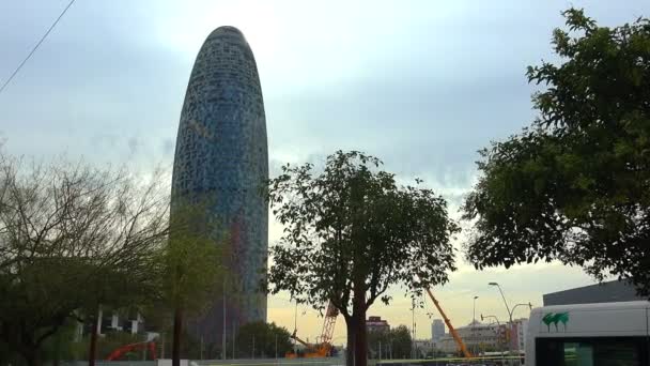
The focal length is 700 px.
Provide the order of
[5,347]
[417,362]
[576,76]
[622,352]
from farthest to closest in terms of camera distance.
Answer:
[417,362]
[5,347]
[622,352]
[576,76]

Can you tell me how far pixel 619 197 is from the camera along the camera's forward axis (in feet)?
24.9

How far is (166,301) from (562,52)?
18.4 m

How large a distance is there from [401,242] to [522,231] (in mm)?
6431

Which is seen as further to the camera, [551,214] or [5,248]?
[5,248]

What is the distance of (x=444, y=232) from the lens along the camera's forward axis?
16.4 metres

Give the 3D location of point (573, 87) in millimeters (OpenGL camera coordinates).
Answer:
(3010, 1159, -8445)

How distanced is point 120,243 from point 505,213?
15596 mm

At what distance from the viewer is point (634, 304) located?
1123cm

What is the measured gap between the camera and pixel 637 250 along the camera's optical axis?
9.29m

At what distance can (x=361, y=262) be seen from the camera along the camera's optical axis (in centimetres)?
1548

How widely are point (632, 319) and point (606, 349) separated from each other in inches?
25.6

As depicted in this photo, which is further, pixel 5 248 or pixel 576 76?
pixel 5 248

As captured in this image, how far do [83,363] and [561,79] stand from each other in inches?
1987

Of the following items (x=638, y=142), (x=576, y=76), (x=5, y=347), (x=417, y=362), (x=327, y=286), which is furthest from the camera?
(x=417, y=362)

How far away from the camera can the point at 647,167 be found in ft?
24.3

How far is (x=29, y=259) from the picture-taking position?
68.5 ft

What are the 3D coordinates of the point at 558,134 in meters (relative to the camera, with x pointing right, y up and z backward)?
(2.96, 0.62, -8.84)

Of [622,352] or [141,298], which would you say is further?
[141,298]

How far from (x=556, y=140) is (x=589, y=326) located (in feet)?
14.4

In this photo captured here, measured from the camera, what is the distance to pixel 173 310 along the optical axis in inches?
1032

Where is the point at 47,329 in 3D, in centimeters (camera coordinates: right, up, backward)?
(-1128, -594, -2836)

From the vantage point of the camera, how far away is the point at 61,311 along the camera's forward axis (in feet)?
74.9
